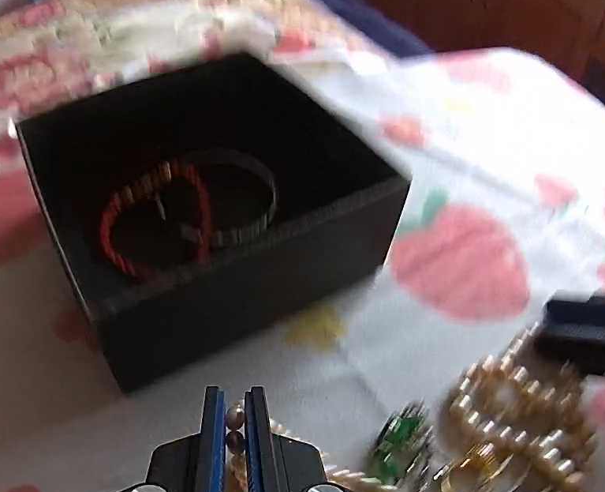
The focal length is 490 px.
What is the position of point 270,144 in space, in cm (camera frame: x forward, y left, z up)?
(25.6, 1.6, 5.4)

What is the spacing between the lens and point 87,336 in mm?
185

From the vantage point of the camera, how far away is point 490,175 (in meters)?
0.284

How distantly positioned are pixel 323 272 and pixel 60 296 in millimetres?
116

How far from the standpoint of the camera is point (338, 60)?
0.711 metres

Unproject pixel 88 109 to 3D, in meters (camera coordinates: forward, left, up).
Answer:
(0.209, 0.099, 0.067)

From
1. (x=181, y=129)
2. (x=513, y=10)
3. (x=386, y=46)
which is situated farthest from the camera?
(x=513, y=10)

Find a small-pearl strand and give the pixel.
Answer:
(233,433)

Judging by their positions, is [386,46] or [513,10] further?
[513,10]

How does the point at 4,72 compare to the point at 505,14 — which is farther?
the point at 505,14

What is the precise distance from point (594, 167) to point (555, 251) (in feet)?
0.382

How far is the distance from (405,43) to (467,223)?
91.1 cm

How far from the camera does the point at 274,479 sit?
8.1cm

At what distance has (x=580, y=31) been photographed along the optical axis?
1081mm

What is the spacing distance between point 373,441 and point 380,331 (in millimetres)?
49

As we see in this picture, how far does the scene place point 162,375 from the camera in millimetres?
174

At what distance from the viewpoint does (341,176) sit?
0.702 feet

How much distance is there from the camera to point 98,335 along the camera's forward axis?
13.4 centimetres
